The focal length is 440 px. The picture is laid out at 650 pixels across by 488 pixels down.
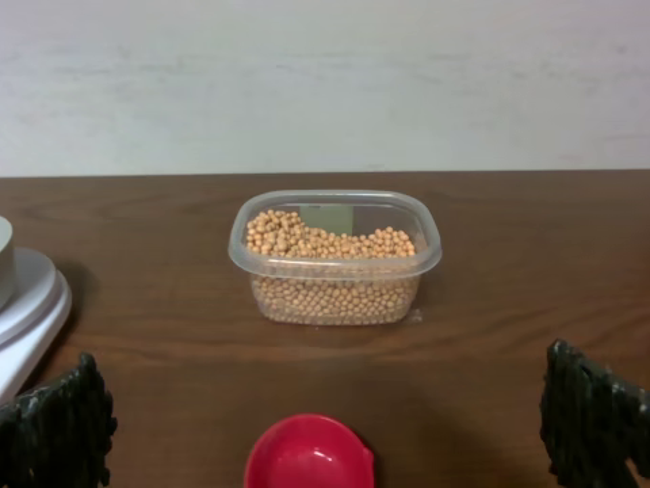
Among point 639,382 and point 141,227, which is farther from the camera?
point 141,227

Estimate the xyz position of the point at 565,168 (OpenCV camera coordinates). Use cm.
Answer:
(34.5, -10.8, 63.4)

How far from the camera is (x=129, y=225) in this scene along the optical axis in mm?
490

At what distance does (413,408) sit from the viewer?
0.287 metres

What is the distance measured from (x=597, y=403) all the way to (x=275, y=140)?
0.555 m

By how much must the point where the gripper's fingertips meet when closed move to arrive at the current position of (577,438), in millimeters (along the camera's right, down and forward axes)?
(47, 0, -17)

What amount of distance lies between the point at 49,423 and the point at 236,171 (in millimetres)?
557

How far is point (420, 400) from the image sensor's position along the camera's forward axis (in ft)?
0.959

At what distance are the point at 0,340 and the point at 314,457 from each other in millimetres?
225

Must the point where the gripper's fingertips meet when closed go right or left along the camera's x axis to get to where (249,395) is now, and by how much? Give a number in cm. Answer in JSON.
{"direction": "left", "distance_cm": 4.8}

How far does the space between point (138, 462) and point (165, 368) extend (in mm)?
72

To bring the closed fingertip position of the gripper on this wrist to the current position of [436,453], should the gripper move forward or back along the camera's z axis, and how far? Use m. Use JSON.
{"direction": "forward", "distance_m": 0.166}

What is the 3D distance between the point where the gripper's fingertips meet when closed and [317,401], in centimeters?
20.9

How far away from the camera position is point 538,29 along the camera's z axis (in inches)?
21.17

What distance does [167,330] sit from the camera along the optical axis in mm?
347

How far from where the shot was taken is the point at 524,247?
0.454 metres

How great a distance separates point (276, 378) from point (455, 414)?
0.396 ft

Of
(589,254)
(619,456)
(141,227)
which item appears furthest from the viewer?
(141,227)

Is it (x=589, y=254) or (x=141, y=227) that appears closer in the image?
(x=589, y=254)

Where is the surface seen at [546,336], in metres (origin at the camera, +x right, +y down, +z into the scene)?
(0.172, 0.072, 0.344)

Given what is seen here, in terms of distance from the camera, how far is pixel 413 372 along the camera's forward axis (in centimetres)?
31.4

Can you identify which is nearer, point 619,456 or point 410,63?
point 619,456

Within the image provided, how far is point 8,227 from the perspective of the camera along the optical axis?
0.314 metres

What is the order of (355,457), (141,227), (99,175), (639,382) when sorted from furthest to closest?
(99,175), (141,227), (639,382), (355,457)

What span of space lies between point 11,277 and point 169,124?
321mm

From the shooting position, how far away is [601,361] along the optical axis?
0.323m

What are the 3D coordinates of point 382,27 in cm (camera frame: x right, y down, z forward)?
(6.9, -26.1, 52.8)
